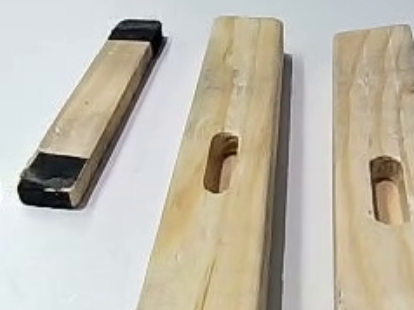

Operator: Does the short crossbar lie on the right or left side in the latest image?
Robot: left
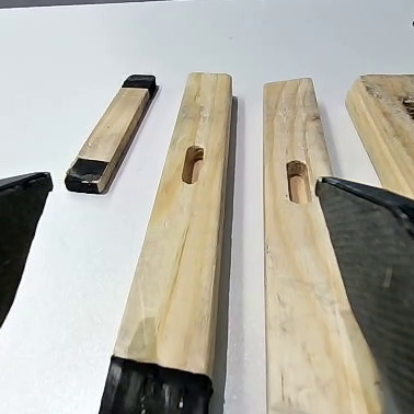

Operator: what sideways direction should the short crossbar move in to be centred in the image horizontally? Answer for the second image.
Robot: right
